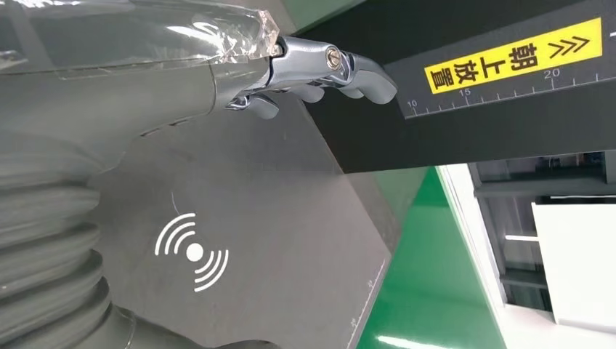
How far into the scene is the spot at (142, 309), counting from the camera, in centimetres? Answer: approximately 18.1 centimetres
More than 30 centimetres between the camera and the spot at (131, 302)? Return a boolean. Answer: false
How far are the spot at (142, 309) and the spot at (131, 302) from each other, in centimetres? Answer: approximately 0.9 centimetres
